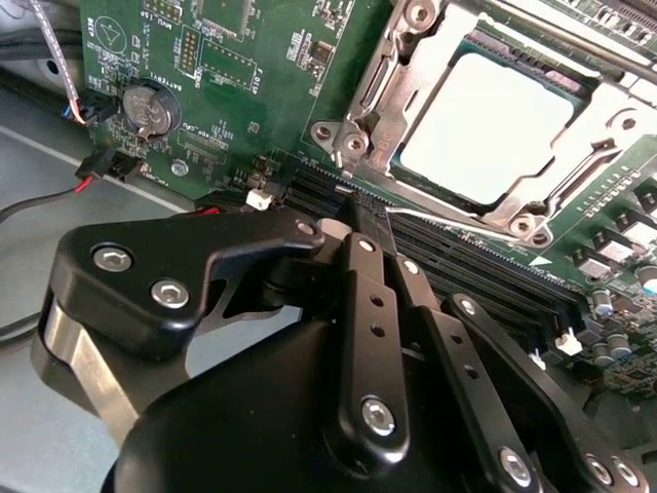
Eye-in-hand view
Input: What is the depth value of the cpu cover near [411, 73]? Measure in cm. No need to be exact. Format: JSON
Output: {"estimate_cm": 12}
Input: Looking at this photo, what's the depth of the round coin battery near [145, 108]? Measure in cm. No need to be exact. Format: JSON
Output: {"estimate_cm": 16}
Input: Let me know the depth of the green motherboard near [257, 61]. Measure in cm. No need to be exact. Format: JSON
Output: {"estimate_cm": 14}
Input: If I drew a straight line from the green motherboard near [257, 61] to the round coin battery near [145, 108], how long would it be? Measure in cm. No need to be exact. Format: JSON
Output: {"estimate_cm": 5}
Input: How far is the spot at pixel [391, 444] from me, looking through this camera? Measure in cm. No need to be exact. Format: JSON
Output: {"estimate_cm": 6}
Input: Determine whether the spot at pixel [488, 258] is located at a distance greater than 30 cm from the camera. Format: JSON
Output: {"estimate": false}
